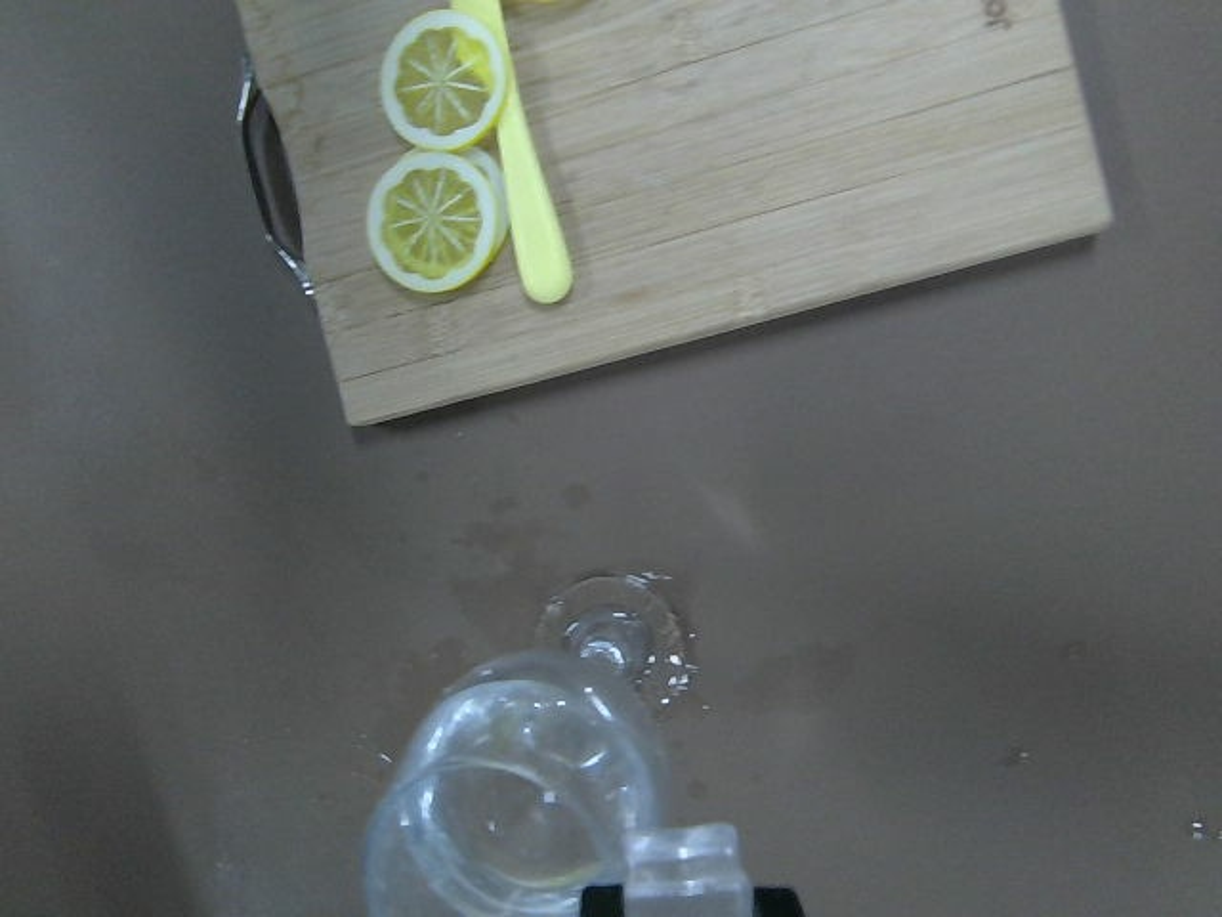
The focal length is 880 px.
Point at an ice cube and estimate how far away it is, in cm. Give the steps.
Location: (686, 860)
Endpoints: (629, 870), (743, 870)
Size in pixels = 743 − 629 = 114 px
Physical size ≈ 2.0 cm
Distance from the camera = focal length × physical size ÷ size in pixels = 880 × 2.0 ÷ 114 = 15.4 cm
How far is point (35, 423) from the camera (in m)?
0.44
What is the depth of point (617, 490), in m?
0.40
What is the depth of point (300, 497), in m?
0.42
